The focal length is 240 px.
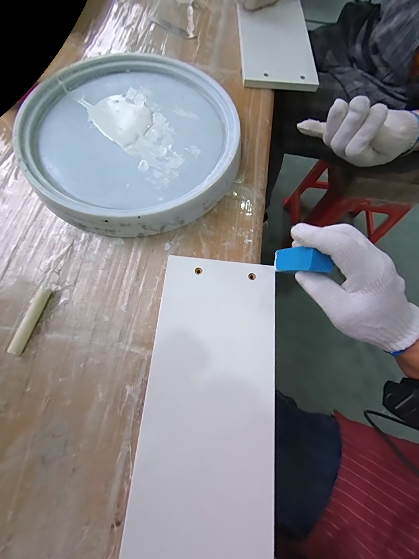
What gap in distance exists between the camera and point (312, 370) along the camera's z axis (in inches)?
39.85

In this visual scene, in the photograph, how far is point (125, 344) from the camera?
271 millimetres

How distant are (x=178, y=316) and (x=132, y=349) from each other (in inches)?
2.45

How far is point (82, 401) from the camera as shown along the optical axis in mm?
252

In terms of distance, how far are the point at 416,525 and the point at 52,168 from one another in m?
0.60

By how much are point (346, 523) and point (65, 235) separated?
469 mm

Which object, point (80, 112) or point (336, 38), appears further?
point (336, 38)

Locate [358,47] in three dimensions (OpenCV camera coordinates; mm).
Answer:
(332, -518, 546)

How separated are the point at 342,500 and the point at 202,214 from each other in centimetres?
37.4

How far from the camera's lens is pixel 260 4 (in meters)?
0.48

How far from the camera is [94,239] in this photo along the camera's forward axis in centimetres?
31.2

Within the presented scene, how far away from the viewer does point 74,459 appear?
235 mm

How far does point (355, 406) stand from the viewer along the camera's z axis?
37.58 inches

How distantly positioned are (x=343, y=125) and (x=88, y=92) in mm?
367

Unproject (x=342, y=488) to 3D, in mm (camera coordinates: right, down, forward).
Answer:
(151, 237, 278)

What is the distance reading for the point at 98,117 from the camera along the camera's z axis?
353mm

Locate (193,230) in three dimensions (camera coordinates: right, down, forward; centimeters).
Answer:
(-2.1, -6.4, 31.8)

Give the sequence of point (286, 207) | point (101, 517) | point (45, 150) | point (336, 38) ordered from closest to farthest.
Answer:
1. point (101, 517)
2. point (45, 150)
3. point (336, 38)
4. point (286, 207)

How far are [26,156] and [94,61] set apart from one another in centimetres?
19.7

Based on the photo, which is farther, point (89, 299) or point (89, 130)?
point (89, 130)

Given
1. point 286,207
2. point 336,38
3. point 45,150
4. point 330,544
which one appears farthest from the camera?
point 286,207

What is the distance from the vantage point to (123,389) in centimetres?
25.7

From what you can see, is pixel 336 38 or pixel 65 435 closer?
pixel 65 435
